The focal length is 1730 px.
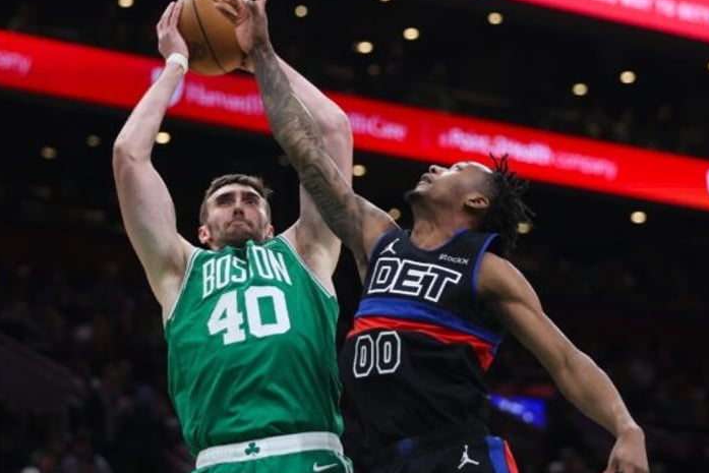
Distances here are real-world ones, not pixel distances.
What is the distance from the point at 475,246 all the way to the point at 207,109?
16.9 metres

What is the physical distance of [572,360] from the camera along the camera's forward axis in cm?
576

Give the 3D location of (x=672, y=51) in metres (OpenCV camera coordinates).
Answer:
(5.03, -2.93, 27.50)

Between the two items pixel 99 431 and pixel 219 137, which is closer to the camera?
pixel 99 431

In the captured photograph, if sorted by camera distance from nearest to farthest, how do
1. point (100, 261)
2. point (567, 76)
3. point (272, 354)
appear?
point (272, 354) → point (100, 261) → point (567, 76)

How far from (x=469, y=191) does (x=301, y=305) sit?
0.75m

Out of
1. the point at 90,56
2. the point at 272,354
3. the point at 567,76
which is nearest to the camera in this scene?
the point at 272,354

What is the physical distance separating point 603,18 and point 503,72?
6537 millimetres

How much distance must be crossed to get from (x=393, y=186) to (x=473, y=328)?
23.4 m

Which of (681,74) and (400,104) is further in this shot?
(681,74)

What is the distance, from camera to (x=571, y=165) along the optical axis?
25.6 m

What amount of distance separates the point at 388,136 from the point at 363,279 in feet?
58.6

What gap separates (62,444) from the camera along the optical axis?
1631 cm

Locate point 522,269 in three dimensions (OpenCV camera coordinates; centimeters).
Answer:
(287, 56, 2973)

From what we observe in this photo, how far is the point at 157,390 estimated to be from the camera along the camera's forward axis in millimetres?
19070

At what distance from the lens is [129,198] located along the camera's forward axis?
21.3 feet

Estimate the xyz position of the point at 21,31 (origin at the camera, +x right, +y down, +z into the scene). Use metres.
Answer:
(-4.19, -2.59, 21.79)

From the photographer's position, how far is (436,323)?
589cm

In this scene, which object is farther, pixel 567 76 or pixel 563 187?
pixel 567 76

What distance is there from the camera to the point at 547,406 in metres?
23.7

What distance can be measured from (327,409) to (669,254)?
27669 mm

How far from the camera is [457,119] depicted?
81.5 feet

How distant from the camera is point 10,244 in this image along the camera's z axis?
25087 mm
